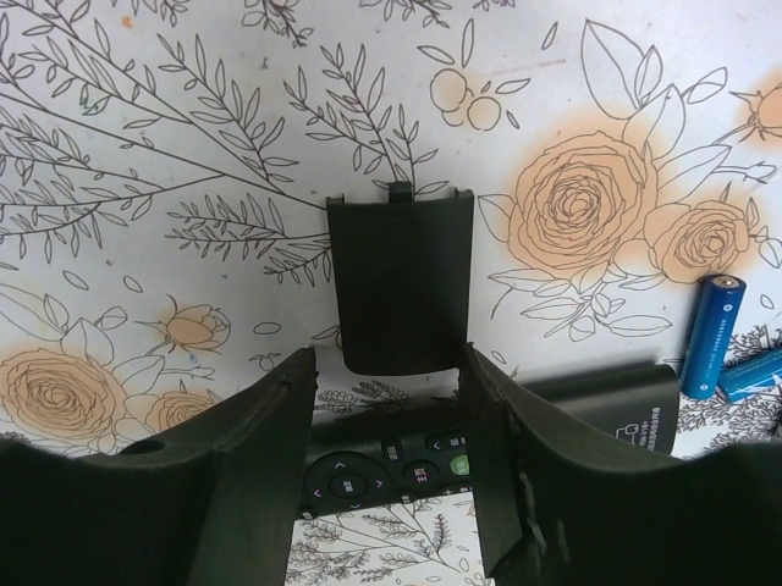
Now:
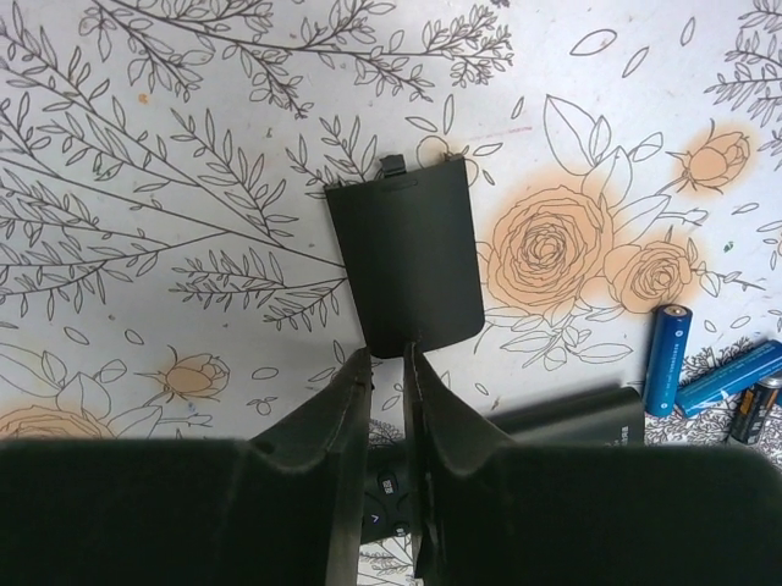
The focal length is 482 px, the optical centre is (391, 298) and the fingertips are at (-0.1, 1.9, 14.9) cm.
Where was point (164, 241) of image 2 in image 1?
[158, 183]
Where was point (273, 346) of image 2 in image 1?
[274, 300]
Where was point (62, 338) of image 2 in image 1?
[62, 282]
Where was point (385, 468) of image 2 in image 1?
[391, 434]
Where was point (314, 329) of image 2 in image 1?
[318, 283]
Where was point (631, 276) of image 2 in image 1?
[675, 240]
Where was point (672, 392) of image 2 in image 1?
[715, 373]
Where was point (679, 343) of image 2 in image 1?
[727, 319]
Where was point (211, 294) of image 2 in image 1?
[209, 242]
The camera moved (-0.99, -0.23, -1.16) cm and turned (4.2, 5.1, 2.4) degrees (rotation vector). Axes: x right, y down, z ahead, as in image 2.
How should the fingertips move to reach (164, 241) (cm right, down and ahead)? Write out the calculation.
Match in image 1: (158, 183)
Lens distortion: small
With the camera's turn undone = (158, 183) rotated by (-4.2, -5.1, -2.4) degrees = (102, 226)
Parallax in x = 102 - 164 = -62 px
Pixels from centre = 102 - 391 = -289 px
Depth = (focal length * move right - pixels from centre * move ahead) / parallax = (482 * (-0.99) - (-289) * (-1.16)) / (-62) = (-477.18 - 335.24) / (-62) = -812.42 / (-62) = 13.1 cm
Right of the camera = (x - centre x) * depth / focal length = (164 - 391) * 13.1 / 482 = -6.2 cm
Down from the camera = (y - centre y) * depth / focal length = (241 - 298) * 13.1 / 482 = -1.5 cm
From the fingertips = (right, down, depth) - fingertips = (-6.2, -1.5, 13.1) - (-0.1, 1.9, 14.9) = (-6.1, -3.4, -1.8) cm
Between the fingers? no
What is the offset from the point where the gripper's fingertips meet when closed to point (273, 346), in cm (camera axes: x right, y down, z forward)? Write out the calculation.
Match in image 1: (274, 300)
Lens distortion: small
With the camera's turn undone = (274, 300) rotated by (-4.2, -5.1, -2.4) degrees = (228, 342)
Parallax in x = 228 - 273 = -45 px
Pixels from centre = 228 - 391 = -163 px
Depth = (focal length * move right - pixels from centre * move ahead) / parallax = (482 * (-0.99) - (-163) * (-1.16)) / (-45) = (-477.18 - 189.08) / (-45) = -666.26 / (-45) = 14.8 cm
Right of the camera = (x - centre x) * depth / focal length = (273 - 391) * 14.8 / 482 = -3.6 cm
Down from the camera = (y - centre y) * depth / focal length = (346 - 298) * 14.8 / 482 = 1.5 cm
From the fingertips = (right, down, depth) - fingertips = (-3.6, 1.5, 14.8) - (-0.1, 1.9, 14.9) = (-3.5, -0.4, -0.1) cm
Between the fingers? maybe
